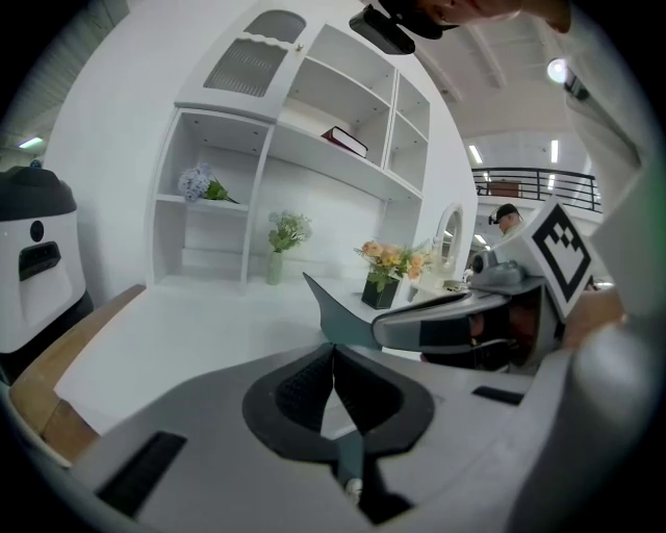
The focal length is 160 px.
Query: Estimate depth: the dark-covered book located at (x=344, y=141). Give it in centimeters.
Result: Roughly 42.5 centimeters from the viewpoint.
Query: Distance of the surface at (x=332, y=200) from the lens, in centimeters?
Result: Around 73.7 centimeters.
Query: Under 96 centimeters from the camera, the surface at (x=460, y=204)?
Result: No.
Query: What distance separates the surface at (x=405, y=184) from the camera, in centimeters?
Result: It's 60.7 centimeters away.
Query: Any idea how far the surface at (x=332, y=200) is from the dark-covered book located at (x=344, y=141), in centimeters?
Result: ~32.3 centimeters
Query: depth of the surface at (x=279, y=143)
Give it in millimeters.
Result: Depth: 438 millimeters.
